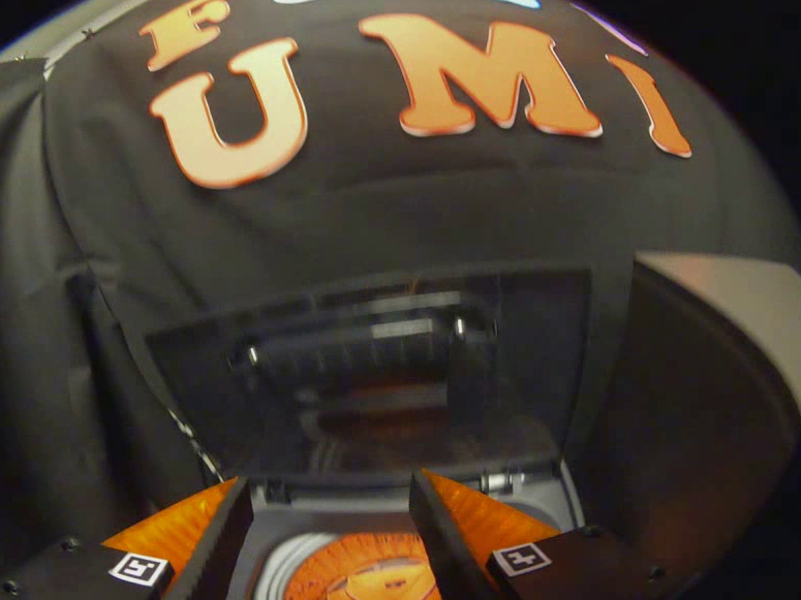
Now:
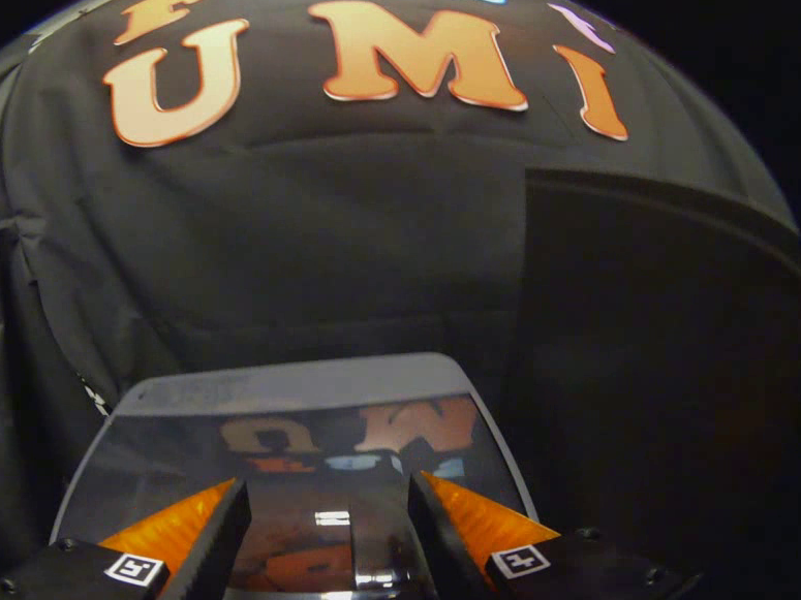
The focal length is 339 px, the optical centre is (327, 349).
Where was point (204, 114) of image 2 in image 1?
[275, 150]
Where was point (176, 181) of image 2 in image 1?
[256, 223]
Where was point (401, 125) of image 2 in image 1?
[483, 160]
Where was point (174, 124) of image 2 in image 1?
[244, 162]
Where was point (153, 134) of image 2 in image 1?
[224, 174]
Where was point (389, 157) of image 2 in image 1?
[473, 195]
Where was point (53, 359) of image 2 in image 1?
[142, 395]
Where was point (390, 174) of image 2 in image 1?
[476, 213]
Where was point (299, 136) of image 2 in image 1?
[380, 176]
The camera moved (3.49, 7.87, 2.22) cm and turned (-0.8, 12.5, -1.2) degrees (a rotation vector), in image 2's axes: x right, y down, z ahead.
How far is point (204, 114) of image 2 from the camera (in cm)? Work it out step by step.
Same point in image 1: (275, 150)
Lens distortion: too large to triangulate
Depth ≈ 42.9 cm
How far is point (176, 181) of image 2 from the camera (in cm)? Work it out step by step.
Same point in image 1: (256, 223)
Lens distortion: too large to triangulate
Depth ≈ 50.9 cm
